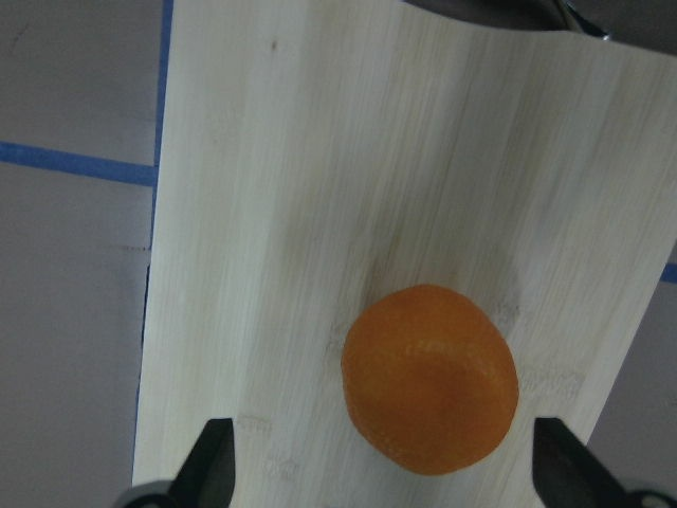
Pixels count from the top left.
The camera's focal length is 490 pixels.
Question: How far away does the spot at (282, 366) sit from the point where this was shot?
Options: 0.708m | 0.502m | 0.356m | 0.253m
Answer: 0.253m

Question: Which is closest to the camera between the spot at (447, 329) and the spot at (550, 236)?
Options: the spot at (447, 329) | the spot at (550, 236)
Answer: the spot at (447, 329)

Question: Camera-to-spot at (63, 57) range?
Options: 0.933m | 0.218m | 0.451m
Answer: 0.218m

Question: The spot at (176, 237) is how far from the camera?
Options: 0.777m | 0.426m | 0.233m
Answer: 0.233m

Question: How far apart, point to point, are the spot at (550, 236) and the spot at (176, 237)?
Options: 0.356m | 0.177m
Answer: 0.177m

